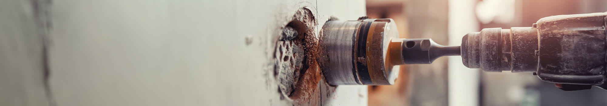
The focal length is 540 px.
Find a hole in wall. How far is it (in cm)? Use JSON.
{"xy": [297, 57], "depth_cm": 51.2}
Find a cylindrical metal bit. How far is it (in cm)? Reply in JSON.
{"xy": [357, 52], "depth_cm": 51.8}
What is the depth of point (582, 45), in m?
0.462
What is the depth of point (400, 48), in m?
0.541
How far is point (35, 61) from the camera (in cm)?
27.8
